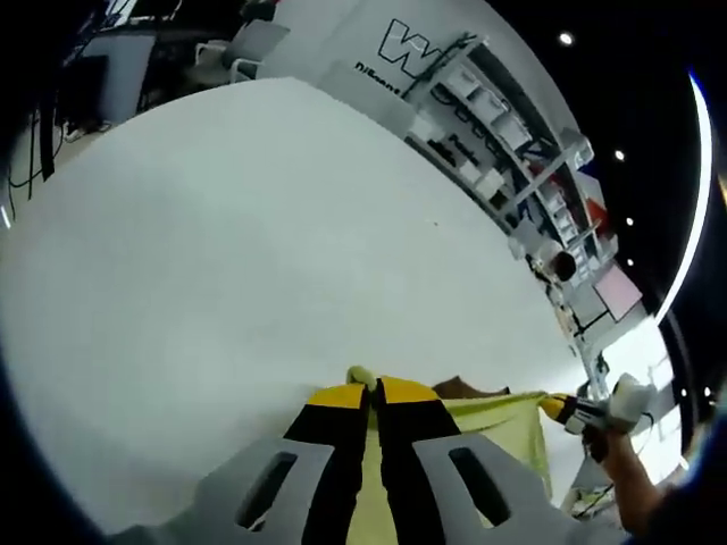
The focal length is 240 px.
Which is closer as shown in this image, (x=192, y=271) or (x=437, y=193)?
(x=192, y=271)

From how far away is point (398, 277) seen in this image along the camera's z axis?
10.10 inches

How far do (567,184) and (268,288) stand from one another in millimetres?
3690

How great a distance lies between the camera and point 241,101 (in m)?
0.292

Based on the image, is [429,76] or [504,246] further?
[429,76]

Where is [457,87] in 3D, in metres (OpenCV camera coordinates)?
(0.731, -1.520, 1.463)

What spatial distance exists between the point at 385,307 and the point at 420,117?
1.973 meters

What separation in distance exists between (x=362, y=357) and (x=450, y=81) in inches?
84.81

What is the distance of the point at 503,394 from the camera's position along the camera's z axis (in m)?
0.241

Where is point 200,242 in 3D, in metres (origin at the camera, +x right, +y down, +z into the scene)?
(-0.116, -0.020, 0.136)

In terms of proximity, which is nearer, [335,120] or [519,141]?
[335,120]

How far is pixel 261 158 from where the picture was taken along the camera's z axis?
0.234 m

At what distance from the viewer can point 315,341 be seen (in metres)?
0.153

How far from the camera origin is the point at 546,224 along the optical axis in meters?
3.109

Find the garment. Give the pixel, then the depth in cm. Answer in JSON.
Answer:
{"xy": [501, 426], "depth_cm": 18.8}

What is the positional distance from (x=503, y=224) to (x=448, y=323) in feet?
8.581

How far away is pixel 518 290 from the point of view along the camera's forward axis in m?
0.623

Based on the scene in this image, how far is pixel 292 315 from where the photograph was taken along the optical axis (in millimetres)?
154
